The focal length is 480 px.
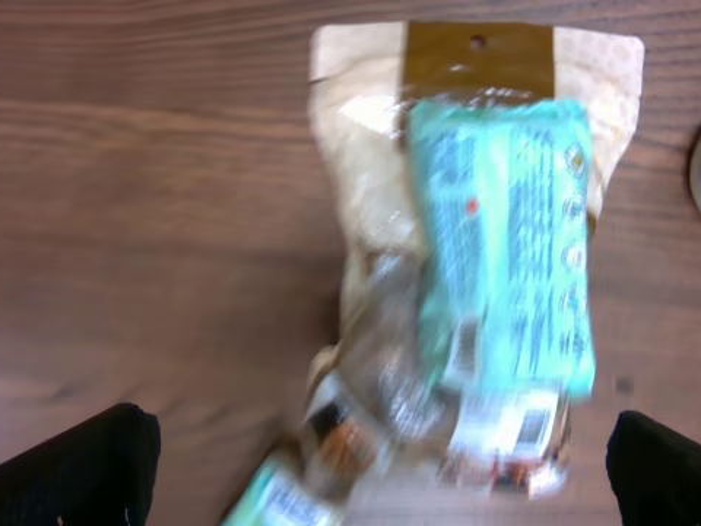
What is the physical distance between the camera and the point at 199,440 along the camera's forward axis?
0.283m

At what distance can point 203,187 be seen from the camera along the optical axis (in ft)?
0.849

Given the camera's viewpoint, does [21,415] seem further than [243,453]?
Yes

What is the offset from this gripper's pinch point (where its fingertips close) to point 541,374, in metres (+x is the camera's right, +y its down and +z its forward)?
(0.075, 0.013, 0.097)

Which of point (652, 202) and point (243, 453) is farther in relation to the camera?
point (243, 453)

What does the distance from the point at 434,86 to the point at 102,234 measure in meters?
0.197

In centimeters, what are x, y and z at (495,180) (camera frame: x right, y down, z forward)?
(6.0, -3.4, 19.3)

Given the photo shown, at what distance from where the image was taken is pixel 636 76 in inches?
8.43

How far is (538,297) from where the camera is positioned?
0.189 m

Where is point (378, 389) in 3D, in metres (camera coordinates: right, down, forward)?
(0.013, 0.058, 0.216)

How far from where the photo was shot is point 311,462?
0.230 meters

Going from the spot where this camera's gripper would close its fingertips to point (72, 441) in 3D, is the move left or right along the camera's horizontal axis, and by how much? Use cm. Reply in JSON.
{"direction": "left", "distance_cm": 4.9}

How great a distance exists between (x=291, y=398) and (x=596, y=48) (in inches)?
9.30

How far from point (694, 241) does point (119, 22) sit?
0.313 m

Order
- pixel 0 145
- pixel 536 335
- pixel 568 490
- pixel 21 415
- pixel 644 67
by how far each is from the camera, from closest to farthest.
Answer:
1. pixel 536 335
2. pixel 644 67
3. pixel 568 490
4. pixel 0 145
5. pixel 21 415

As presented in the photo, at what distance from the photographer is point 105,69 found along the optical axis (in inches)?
10.17

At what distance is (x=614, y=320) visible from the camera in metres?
0.233

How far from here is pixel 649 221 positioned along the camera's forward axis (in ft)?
0.733

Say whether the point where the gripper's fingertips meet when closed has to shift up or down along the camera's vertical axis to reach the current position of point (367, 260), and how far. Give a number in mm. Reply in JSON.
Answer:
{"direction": "up", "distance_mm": 35}

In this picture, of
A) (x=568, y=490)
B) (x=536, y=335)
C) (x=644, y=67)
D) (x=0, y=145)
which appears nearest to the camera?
(x=536, y=335)

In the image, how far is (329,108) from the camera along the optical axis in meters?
0.222

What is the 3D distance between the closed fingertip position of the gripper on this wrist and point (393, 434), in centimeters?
13.8

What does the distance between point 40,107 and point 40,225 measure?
0.065 meters

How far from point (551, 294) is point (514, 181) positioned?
48 mm

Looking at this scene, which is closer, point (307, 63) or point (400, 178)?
point (400, 178)

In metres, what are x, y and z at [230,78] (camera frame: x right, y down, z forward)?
(-0.062, -0.095, 0.248)
